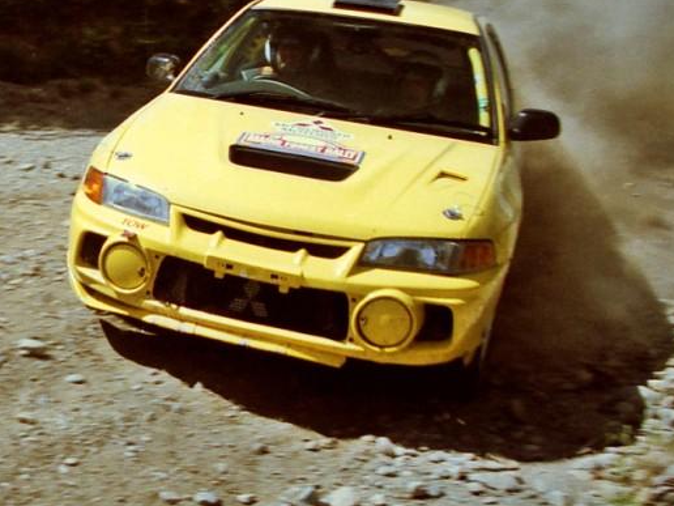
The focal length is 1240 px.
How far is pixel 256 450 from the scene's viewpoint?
4.88 meters

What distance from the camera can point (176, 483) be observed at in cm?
450

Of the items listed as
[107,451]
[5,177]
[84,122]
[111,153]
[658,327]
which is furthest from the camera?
[84,122]

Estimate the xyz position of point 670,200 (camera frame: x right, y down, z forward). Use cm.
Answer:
(246, -39, 929)

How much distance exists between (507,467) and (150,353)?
1.70 meters

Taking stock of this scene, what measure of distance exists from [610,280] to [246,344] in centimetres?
307

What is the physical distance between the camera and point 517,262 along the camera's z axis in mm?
7699

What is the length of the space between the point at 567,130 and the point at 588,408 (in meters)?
5.88

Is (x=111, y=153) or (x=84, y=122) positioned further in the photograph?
(x=84, y=122)

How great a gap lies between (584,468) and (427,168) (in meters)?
1.45

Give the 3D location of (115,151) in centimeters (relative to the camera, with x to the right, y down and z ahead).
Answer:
(-100, -46, 552)

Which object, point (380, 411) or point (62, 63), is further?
point (62, 63)

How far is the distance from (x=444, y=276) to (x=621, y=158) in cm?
595

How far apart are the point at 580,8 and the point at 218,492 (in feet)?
39.3

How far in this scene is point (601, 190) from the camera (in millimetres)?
9489

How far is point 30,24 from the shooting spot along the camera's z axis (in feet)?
42.4

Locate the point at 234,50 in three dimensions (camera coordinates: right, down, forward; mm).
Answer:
(-551, -1090, 6600)

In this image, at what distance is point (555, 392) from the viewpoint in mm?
5922

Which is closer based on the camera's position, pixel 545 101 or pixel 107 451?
pixel 107 451

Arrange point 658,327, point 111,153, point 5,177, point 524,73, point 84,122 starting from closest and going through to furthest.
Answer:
point 111,153
point 658,327
point 5,177
point 84,122
point 524,73

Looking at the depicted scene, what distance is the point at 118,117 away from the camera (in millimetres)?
11351

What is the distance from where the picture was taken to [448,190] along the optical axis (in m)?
5.38

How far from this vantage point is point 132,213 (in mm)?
5219
